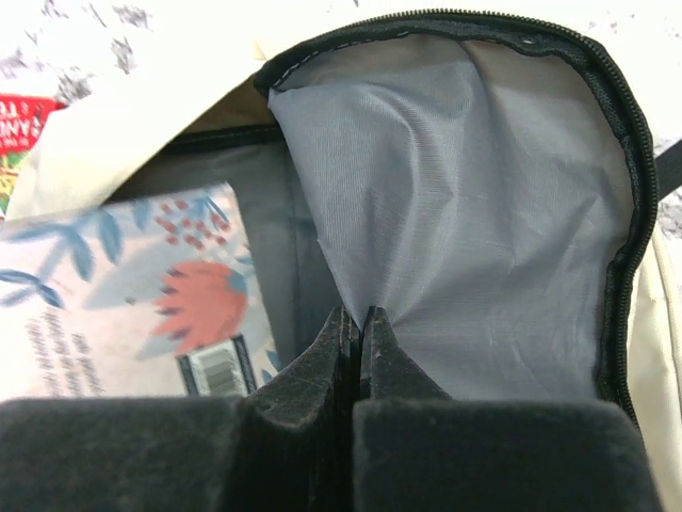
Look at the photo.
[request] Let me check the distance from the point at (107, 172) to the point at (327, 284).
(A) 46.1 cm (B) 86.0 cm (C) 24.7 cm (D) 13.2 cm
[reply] (D) 13.2 cm
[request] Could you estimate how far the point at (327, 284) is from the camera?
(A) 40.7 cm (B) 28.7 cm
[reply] (B) 28.7 cm
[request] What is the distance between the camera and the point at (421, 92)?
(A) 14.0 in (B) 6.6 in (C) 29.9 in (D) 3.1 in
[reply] (B) 6.6 in
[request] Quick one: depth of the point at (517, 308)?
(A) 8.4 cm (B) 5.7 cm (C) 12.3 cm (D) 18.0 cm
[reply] (D) 18.0 cm
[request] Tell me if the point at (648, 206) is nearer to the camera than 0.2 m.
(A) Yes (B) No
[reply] (A) Yes
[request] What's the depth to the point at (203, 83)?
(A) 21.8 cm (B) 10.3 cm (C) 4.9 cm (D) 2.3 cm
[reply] (A) 21.8 cm
